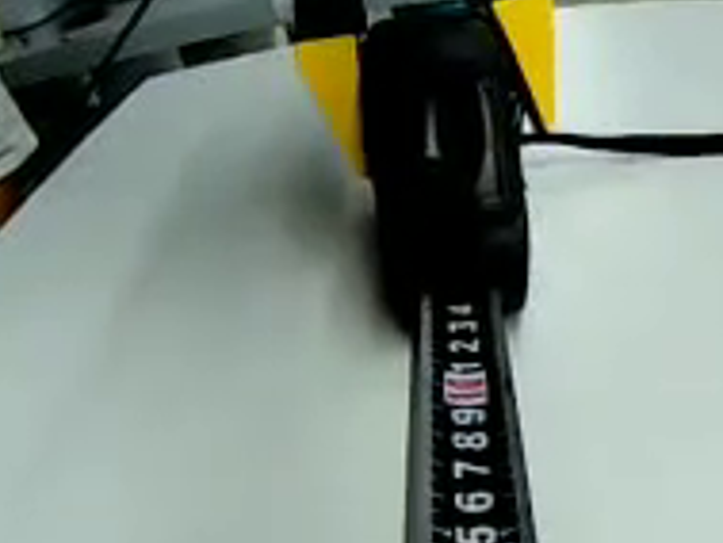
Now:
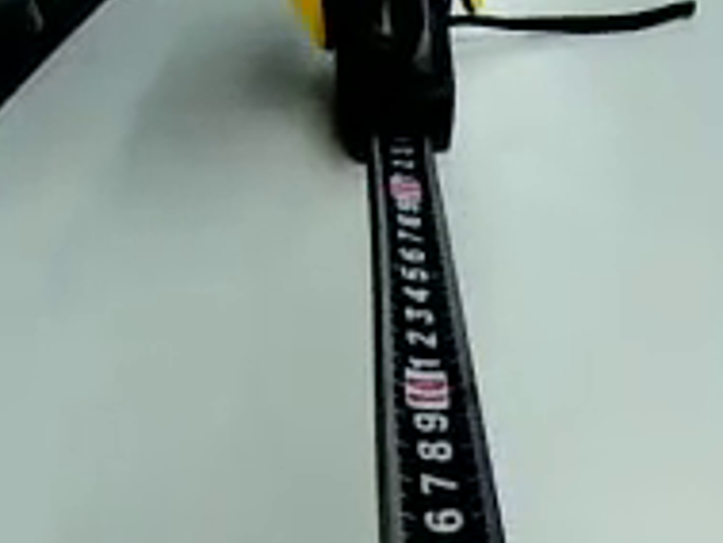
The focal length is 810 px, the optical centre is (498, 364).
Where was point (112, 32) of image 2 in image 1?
[122, 143]
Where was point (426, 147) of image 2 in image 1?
[484, 322]
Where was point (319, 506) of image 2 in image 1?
out of view
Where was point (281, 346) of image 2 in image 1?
out of view
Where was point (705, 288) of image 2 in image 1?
out of view
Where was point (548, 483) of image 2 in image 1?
out of view
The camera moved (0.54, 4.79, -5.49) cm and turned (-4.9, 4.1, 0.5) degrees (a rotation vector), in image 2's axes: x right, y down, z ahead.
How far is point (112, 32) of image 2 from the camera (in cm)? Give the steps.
Same point in image 1: (122, 143)
Lens distortion: too large to triangulate
Depth ≈ 49.2 cm
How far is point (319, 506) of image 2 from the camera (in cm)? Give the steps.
Same point in image 1: out of view, so can't triangulate
Depth ≈ 18.3 cm
